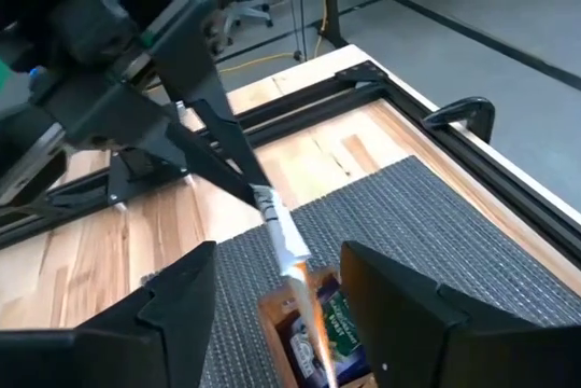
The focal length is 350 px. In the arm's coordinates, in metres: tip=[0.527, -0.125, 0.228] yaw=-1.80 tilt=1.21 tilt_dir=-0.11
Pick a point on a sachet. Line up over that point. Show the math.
Sachet: pixel (284, 243)
Spot straight below the gripper: (284, 254)
Gap right in the picture ~ 0.001 m
Gap up in the picture ~ 0.002 m
Picture right, in the arm's axes = (cos(yaw), sin(yaw)) = (cos(-1.80), sin(-1.80)) = (-0.227, -0.974)
Picture up, in the arm's axes = (-sin(yaw), cos(yaw)) = (0.974, -0.227)
Move = gap right * picture right + gap up * picture up = 0.001 * (-0.227, -0.974) + 0.002 * (0.974, -0.227) = (0.002, -0.001) m
Goal = tip + move = (0.527, -0.125) + (0.002, -0.001) = (0.529, -0.126) m
Length of the move = sqrt(0.002**2 + (-0.001)**2) = 0.002 m
Lined up before the move (within 0.02 m)? 0.002 < 0.02, so yes
